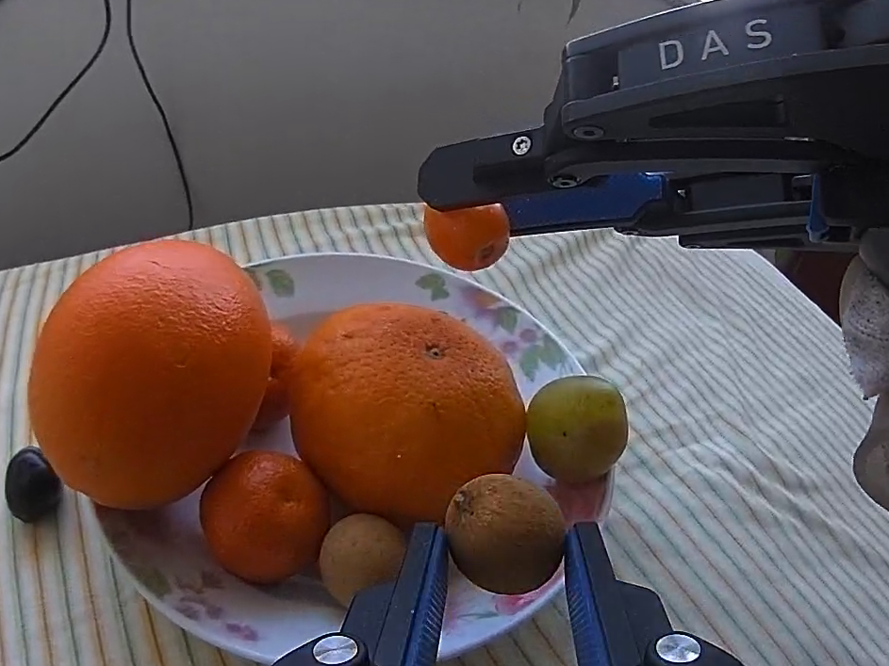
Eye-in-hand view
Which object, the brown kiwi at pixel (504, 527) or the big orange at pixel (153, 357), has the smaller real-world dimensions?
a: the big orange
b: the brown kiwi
b
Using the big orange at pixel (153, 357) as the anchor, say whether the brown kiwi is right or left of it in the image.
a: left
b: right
b
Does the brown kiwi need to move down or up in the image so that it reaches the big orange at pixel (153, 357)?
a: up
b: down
a
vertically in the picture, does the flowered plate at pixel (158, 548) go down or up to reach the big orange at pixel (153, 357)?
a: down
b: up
b
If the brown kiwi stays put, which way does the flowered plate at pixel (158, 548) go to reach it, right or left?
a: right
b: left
a
